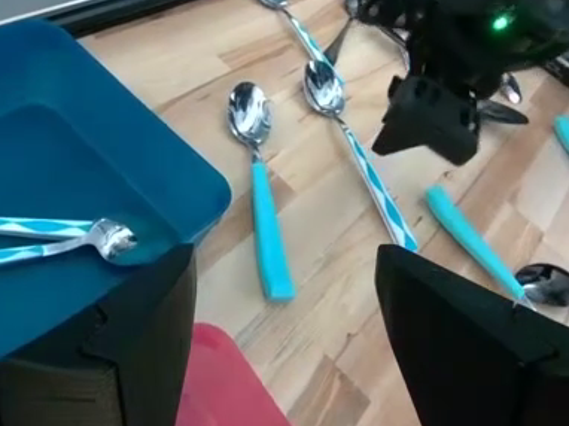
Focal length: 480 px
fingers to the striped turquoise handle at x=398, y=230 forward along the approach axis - 25.0 cm
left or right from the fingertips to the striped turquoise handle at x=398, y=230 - right
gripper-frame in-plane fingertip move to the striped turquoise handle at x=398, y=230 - 11.2 cm right / 11.1 cm down
